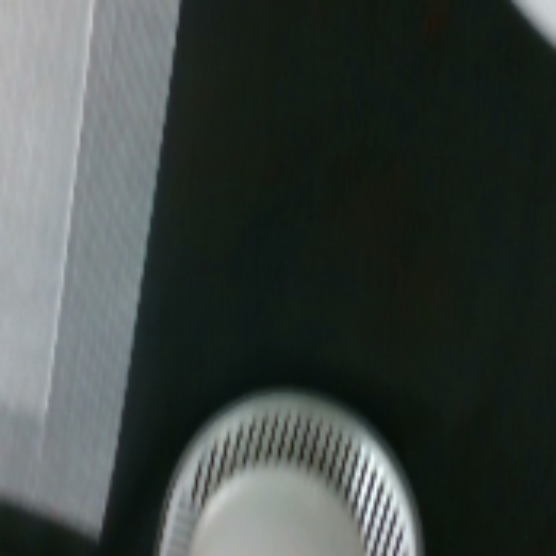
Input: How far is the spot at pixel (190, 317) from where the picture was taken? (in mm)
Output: 439
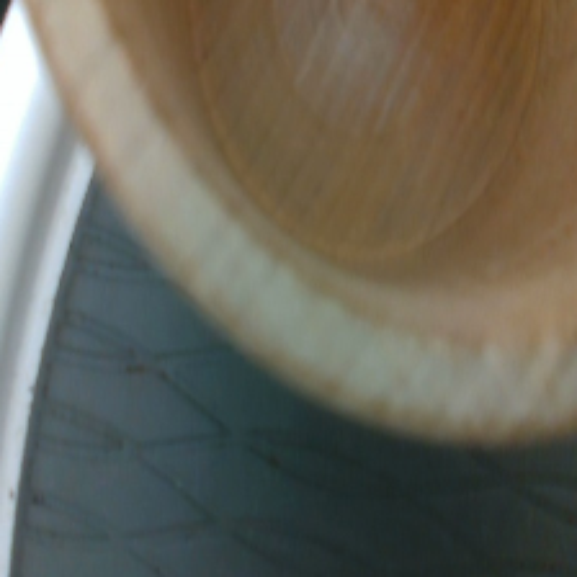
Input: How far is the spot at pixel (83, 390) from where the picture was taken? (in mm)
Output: 105
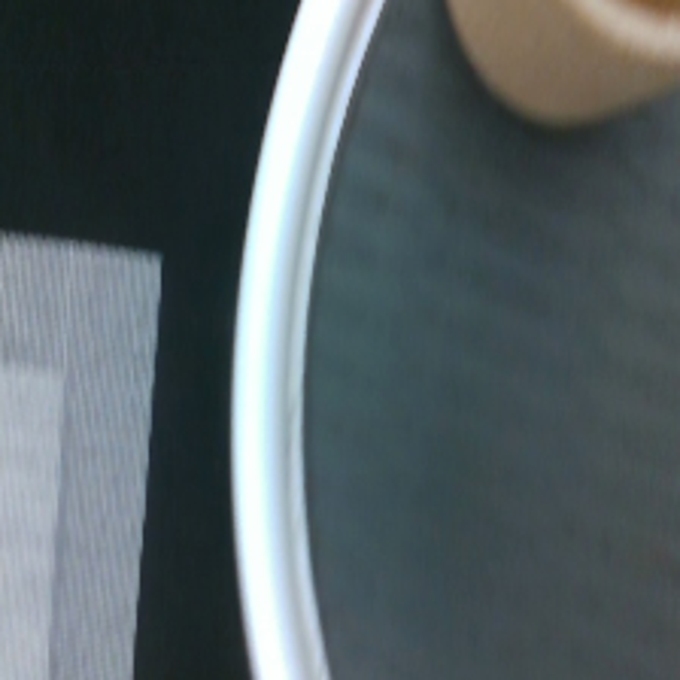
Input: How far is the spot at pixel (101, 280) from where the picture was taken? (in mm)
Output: 366
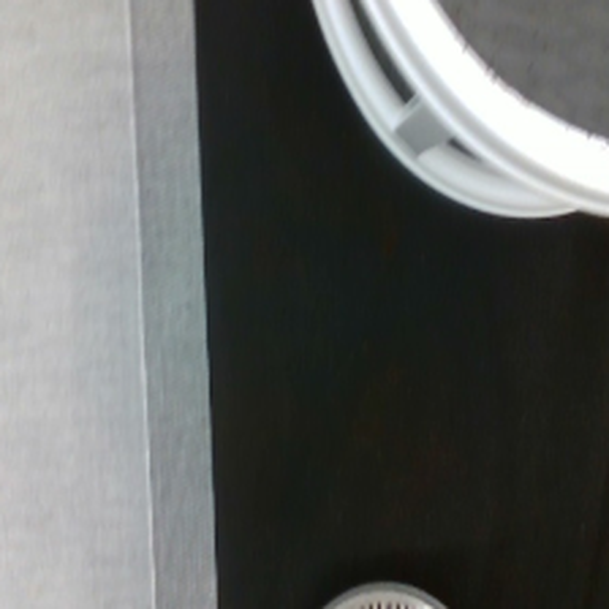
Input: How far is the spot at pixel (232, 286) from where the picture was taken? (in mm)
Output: 446
